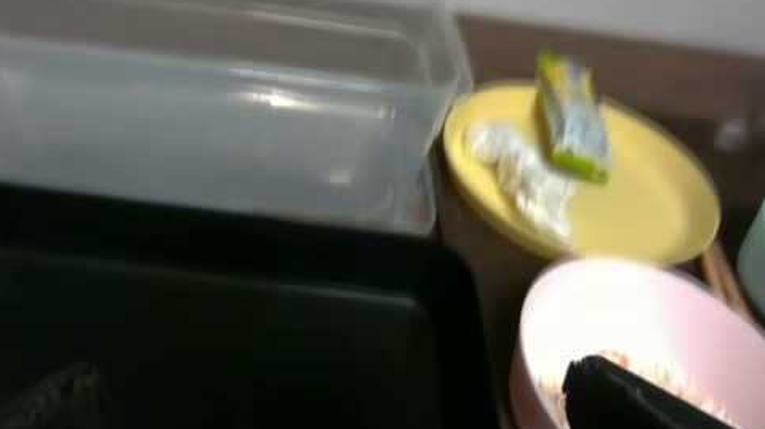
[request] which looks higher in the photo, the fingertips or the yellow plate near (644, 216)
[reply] In the photo, the yellow plate near (644, 216) appears higher than the fingertips.
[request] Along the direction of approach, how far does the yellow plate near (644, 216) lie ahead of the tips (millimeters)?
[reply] 241 millimeters forward.
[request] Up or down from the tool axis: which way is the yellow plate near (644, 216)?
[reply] It's down.
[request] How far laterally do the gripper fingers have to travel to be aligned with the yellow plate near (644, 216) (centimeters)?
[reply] It comes to 21.1 centimeters right.
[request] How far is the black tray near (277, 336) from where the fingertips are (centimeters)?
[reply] The gap is 16.5 centimeters.
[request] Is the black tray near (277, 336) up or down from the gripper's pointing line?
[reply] The gripper should go down.
